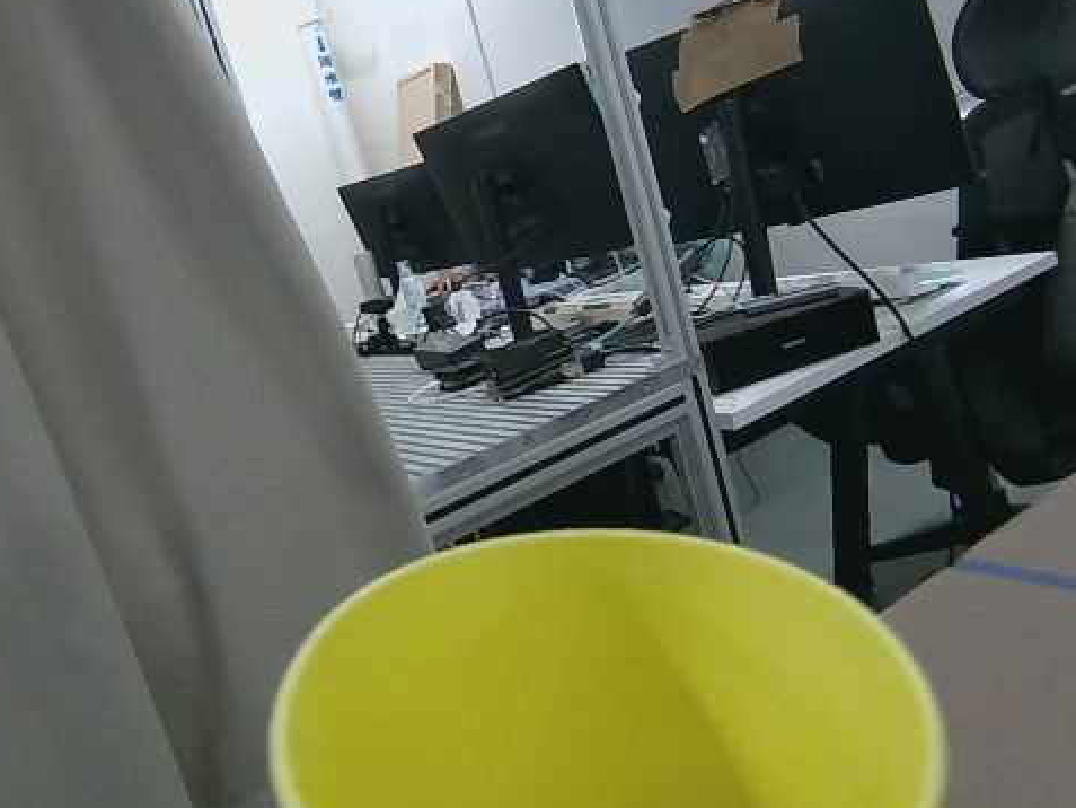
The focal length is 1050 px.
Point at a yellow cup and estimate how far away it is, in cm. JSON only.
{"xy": [589, 718], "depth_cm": 15.6}
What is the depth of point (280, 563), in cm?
89.9
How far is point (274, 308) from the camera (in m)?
0.90
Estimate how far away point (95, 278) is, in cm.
84.1
